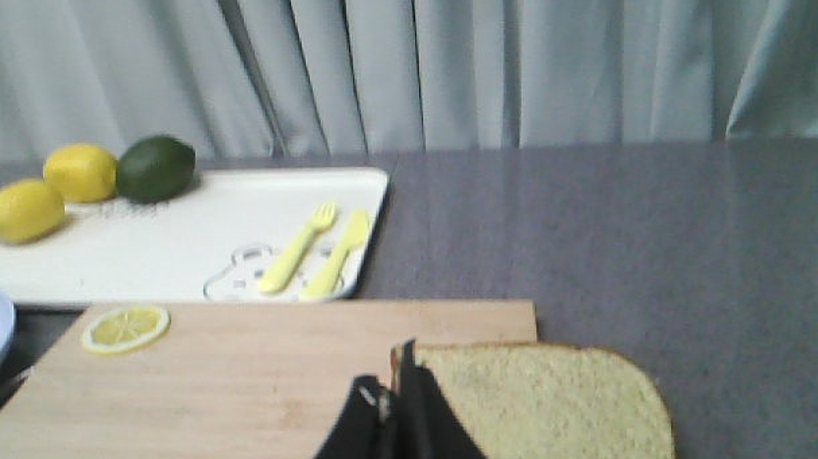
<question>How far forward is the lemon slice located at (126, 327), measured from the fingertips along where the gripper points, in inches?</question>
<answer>around 12.6 in</answer>
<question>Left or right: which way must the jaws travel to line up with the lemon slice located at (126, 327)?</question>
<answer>left</answer>
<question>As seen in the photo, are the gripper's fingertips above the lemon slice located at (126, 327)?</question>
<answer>no</answer>
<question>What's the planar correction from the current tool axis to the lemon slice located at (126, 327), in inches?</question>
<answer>7.4 in left and 6.0 in down</answer>
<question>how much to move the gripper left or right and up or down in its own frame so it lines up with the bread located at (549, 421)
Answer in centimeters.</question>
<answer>8.1 cm right and 13.5 cm down</answer>
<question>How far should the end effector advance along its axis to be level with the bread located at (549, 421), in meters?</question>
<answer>around 0.189 m</answer>
